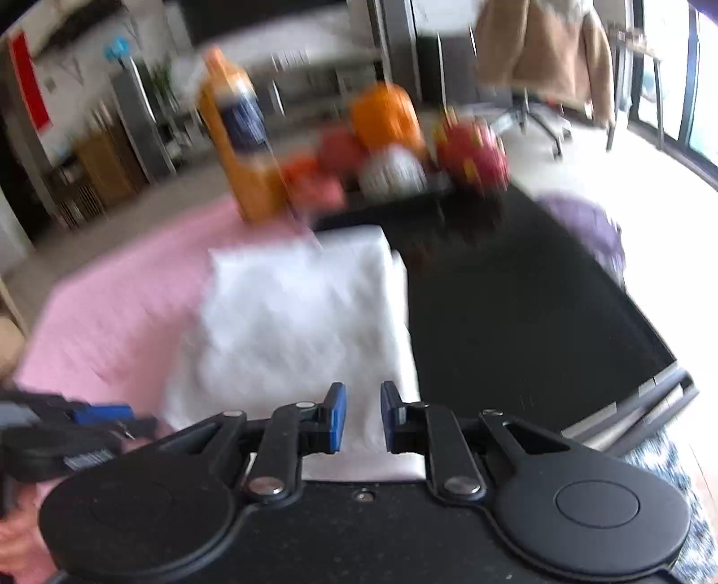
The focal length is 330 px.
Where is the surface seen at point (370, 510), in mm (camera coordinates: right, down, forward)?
(1, 35, 51)

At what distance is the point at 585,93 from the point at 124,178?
2733 millimetres

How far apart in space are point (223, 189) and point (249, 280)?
4.969ft

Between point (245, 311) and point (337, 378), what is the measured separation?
123 mm

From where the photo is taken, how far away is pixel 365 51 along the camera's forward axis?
5.594 feet

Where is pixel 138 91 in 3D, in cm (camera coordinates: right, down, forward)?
(-151.5, -146.8, 147.1)

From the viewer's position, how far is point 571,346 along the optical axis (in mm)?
273

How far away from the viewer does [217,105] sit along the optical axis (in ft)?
1.149

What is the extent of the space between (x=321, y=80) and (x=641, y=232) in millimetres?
2088

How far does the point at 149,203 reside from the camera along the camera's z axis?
173.4 centimetres

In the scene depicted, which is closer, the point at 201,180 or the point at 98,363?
the point at 98,363

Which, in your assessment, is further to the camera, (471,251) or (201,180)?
(201,180)

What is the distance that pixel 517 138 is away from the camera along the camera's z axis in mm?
1444

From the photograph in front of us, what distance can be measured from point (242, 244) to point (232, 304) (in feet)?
0.613

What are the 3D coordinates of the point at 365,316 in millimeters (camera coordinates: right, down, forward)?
(0, 3, 277)

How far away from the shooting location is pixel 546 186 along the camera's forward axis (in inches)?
44.34

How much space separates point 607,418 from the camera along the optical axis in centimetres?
22.0

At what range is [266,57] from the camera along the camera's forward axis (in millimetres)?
1677

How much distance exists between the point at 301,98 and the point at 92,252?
1668mm

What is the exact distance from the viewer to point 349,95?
184.8cm

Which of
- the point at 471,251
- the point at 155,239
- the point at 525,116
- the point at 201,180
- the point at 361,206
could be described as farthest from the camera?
the point at 201,180

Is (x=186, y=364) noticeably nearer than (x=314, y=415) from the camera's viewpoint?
No

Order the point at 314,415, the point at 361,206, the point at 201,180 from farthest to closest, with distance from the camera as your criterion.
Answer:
1. the point at 201,180
2. the point at 361,206
3. the point at 314,415
